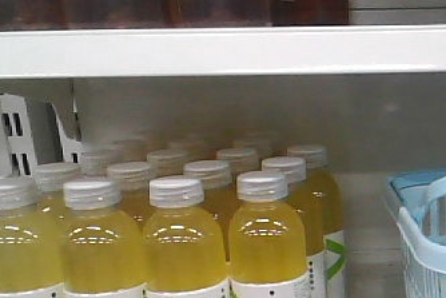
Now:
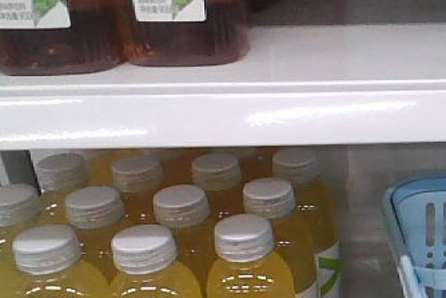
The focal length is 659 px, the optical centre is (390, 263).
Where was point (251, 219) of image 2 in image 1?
[269, 172]
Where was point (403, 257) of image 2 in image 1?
[402, 208]
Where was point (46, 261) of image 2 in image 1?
[90, 197]
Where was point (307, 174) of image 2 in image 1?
[317, 161]
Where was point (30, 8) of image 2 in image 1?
out of view
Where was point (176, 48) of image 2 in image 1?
[214, 15]
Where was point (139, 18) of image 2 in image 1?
out of view
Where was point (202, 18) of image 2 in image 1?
out of view
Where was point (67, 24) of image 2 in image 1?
out of view
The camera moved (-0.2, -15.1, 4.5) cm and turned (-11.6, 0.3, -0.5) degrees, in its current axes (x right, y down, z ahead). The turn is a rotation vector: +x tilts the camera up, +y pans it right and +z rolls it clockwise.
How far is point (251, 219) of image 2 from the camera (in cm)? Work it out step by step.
In image 1: (269, 172)
Lens distortion: small
With the camera's turn undone = (269, 172) rotated by (11.6, -0.3, 0.5) degrees = (261, 29)
Disparity in y = 29 - 219 = -190 px
Pixels from centre = 29 - 263 = -234 px
Depth = (focal length * move down - pixels from centre * move ahead) / disparity = (659 * (-15.1) - (-234) * 4.5) / (-190) = (-9950.9 - (-1053)) / (-190) = -8897.9 / (-190) = 46.8 cm
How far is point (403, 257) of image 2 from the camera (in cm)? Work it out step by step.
In image 1: (402, 208)
Lens distortion: small
With the camera's turn undone = (402, 208) rotated by (11.6, -0.3, 0.5) degrees = (400, 70)
Disparity in y = 70 - 257 = -187 px
Pixels from centre = 70 - 263 = -193 px
Depth = (focal length * move down - pixels from centre * move ahead) / disparity = (659 * (-15.1) - (-193) * 4.5) / (-187) = (-9950.9 - (-868.5)) / (-187) = -9082.4 / (-187) = 48.6 cm
